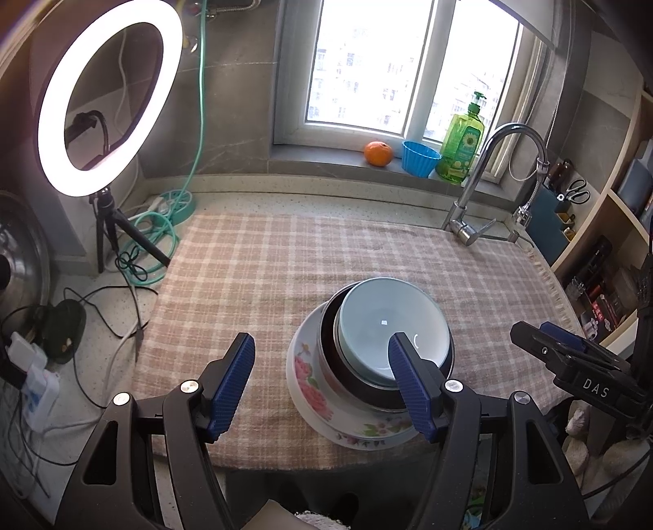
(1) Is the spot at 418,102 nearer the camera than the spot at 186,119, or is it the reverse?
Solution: The spot at 186,119
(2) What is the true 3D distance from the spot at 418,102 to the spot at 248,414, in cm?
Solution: Roughly 79.4 centimeters
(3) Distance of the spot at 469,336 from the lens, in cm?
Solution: Roughly 35.7 centimeters
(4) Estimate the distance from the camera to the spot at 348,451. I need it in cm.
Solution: Roughly 23.6 centimeters
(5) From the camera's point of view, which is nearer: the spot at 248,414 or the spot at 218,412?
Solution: The spot at 218,412
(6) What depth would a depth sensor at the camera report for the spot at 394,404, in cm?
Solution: Roughly 18.4 centimeters
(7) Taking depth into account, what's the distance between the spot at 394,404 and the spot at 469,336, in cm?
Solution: Roughly 25.4 centimeters
